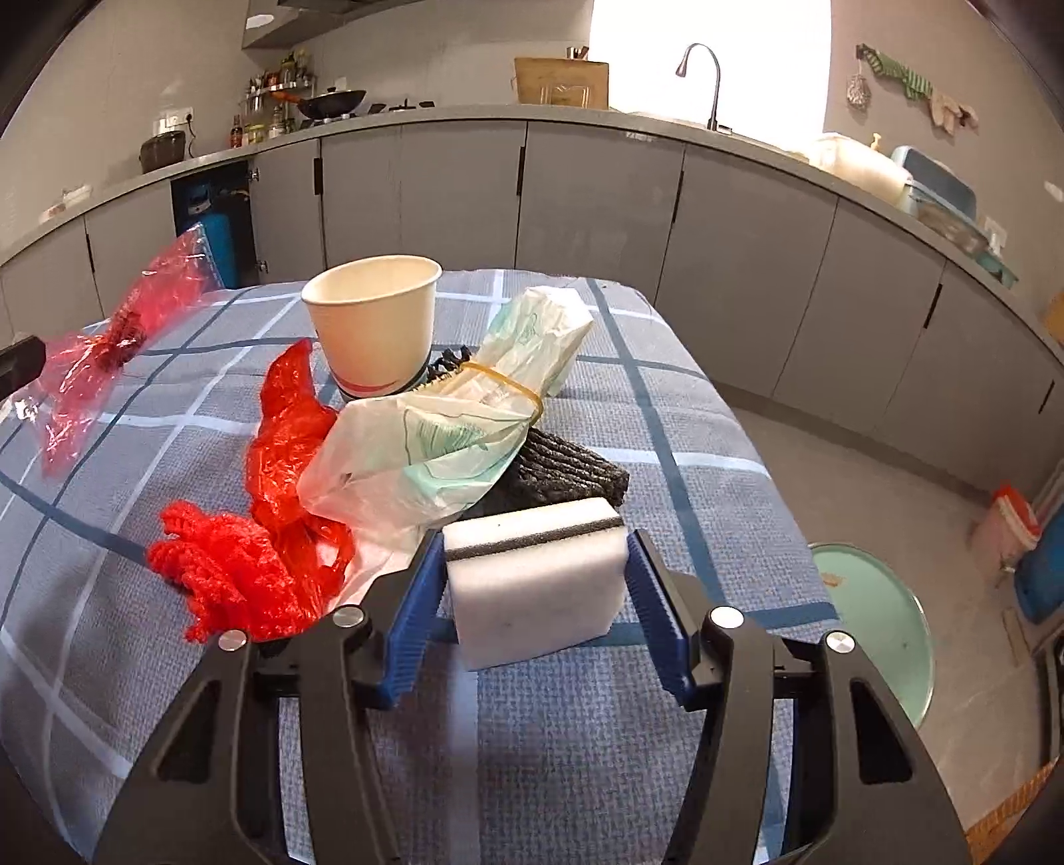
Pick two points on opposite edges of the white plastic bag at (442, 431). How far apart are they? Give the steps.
Physical size ≈ 4.8 cm
Opposite edges: (406, 391), (491, 486)
Size in pixels = √((491 − 406)² + (486 − 391)²) = 127 px
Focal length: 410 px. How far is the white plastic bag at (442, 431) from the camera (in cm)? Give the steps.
Distance from the camera = focal length × physical size / size in pixels = 410 × 4.8 / 127 = 15.5 cm
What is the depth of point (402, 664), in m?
0.071
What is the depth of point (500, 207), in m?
1.056
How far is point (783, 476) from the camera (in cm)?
96.0
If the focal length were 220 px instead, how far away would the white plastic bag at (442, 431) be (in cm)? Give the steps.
Distance from the camera = focal length × physical size / size in pixels = 220 × 4.8 / 127 = 8.3 cm
